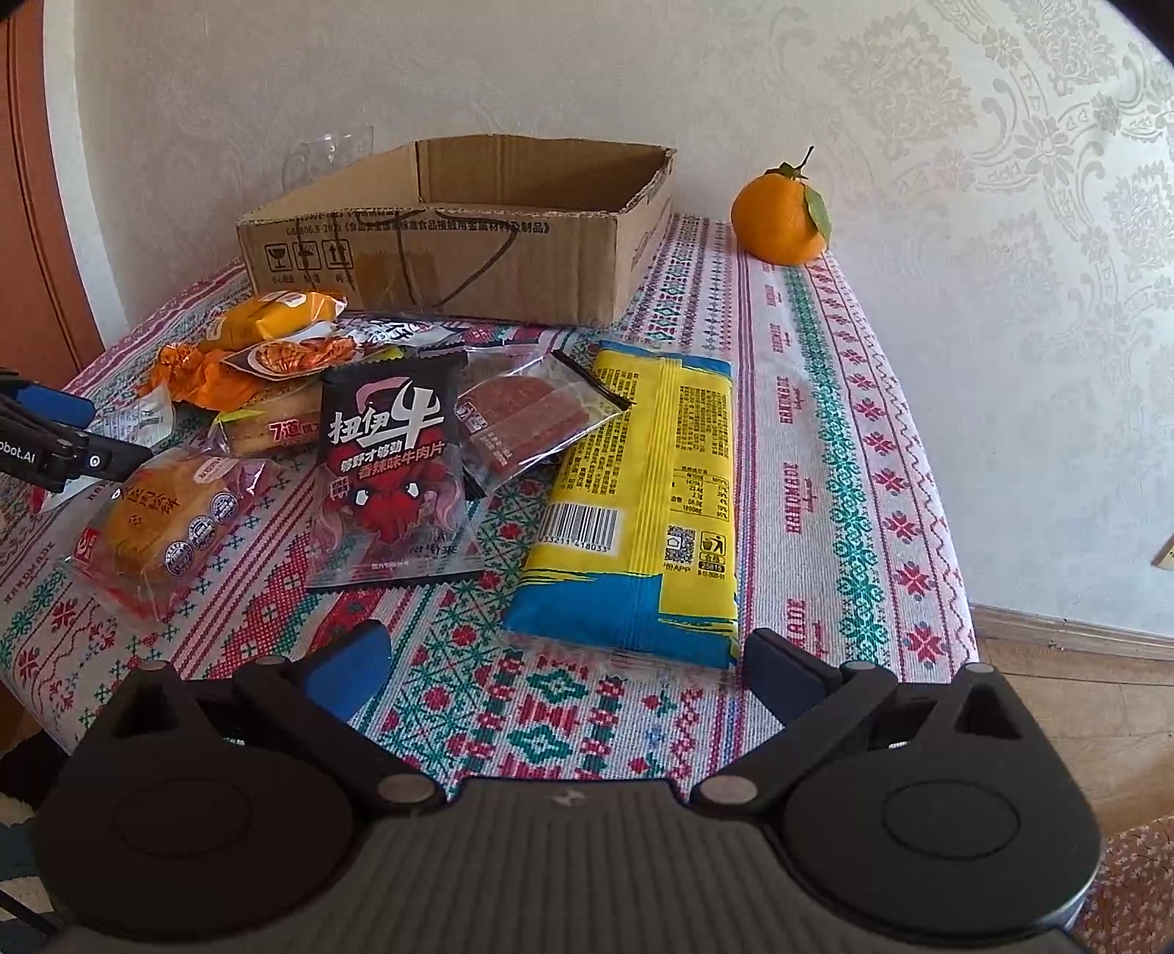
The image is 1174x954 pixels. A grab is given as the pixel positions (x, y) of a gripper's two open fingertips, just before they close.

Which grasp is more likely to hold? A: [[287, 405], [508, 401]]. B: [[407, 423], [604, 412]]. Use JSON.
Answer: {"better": "A", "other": "finger_hits_object"}

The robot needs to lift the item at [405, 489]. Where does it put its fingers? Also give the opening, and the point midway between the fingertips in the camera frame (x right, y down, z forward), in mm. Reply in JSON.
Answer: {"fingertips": [[296, 434], [489, 418]], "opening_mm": 73, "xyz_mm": [-64, -28, 188]}

